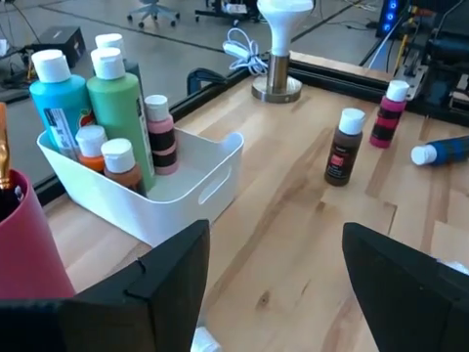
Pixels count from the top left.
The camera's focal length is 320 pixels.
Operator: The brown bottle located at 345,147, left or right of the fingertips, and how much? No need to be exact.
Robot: right by 11 cm
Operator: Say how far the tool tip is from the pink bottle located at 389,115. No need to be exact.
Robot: 42 cm
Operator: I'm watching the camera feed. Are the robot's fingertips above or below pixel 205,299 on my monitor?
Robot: above
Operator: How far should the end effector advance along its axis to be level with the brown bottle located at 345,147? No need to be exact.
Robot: 27 cm
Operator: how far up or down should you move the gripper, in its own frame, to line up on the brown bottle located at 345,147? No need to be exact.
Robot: down by 4 cm
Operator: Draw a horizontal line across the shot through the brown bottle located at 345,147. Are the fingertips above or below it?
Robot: below
